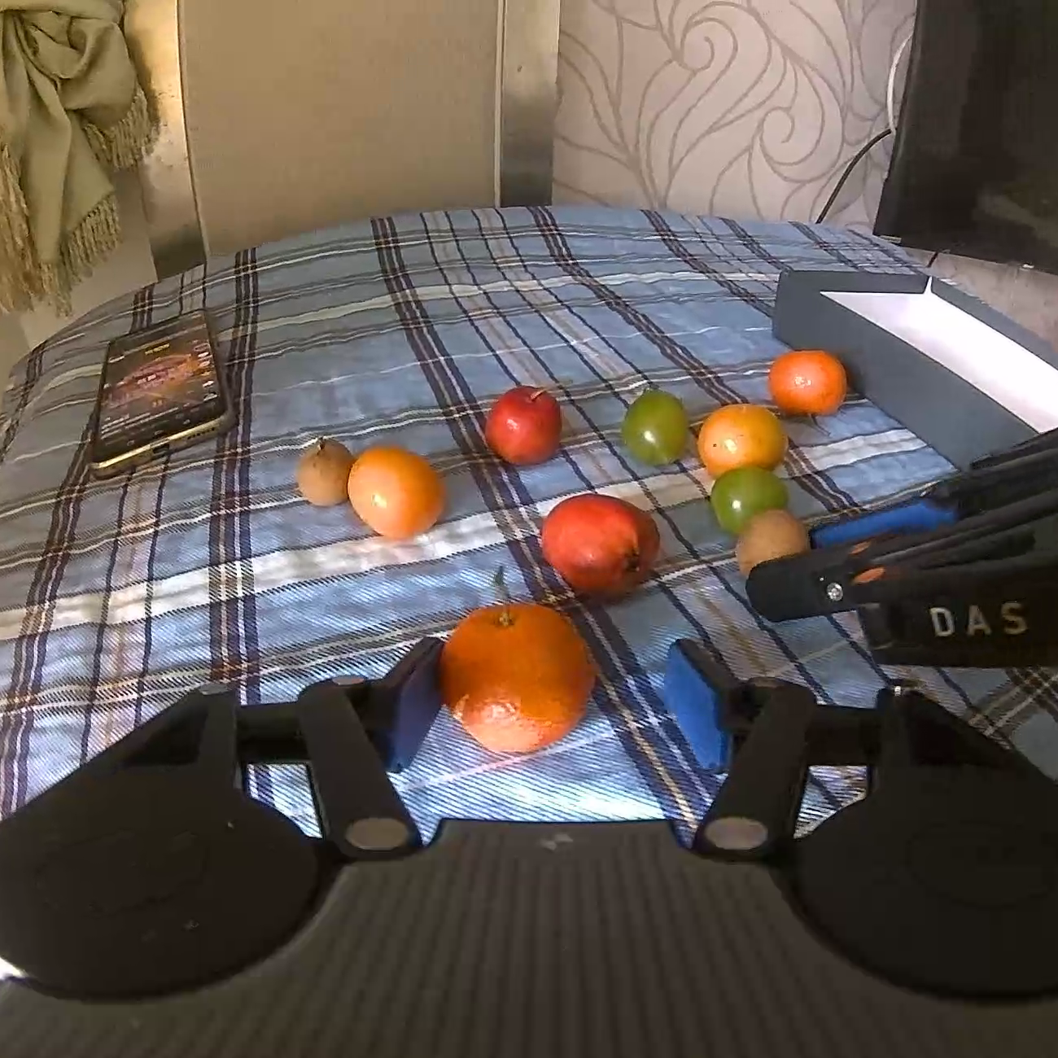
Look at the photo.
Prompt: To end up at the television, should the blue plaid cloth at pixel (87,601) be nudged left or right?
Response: right

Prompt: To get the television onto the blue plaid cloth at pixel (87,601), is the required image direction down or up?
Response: down

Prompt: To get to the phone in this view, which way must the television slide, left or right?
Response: left

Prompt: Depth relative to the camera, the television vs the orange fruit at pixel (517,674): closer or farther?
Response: farther

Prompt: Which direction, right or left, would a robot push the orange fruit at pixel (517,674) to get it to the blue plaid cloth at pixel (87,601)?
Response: left

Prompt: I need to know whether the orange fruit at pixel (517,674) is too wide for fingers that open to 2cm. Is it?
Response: yes

